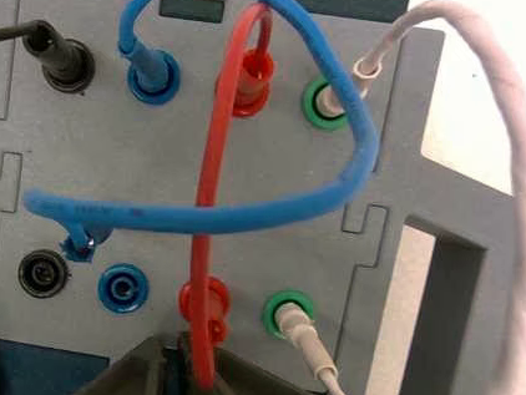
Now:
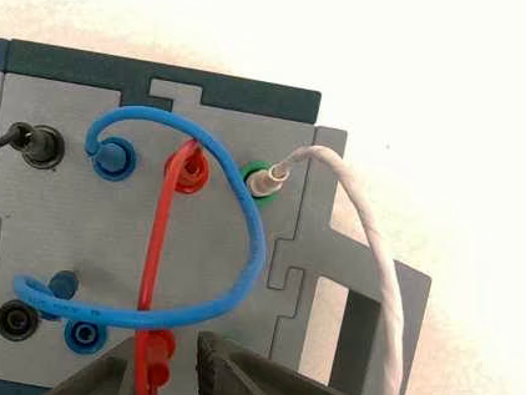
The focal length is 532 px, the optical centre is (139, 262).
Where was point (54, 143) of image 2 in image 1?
[81, 60]
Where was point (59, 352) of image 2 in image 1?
[92, 309]
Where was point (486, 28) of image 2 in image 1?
out of view
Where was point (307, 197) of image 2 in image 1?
[392, 117]
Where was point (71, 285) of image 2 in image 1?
[105, 231]
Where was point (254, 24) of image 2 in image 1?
out of view
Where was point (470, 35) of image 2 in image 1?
out of view
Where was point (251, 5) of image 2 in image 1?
out of view
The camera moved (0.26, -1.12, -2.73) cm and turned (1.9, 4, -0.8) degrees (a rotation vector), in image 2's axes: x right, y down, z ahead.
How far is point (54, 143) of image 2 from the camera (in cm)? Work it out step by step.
Match in image 1: (81, 60)
Lens distortion: small
With the camera's turn undone = (81, 60) rotated by (-1.9, -4, 0.8) degrees = (47, 77)
Shift in y = 77 − 143 = -66 px
Pixels from centre = 77 − 262 = -185 px
Depth = (focal length × move down − pixels from centre × move ahead) / shift = (532 × (-1.12) − (-185) × (-2.73)) / (-66) = (-595.84 − 505.05) / (-66) = -1100.89 / (-66) = 16.7 cm
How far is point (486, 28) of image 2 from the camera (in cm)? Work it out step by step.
Match in image 1: out of view, so can't triangulate
Depth by eye ≈ 21.2 cm
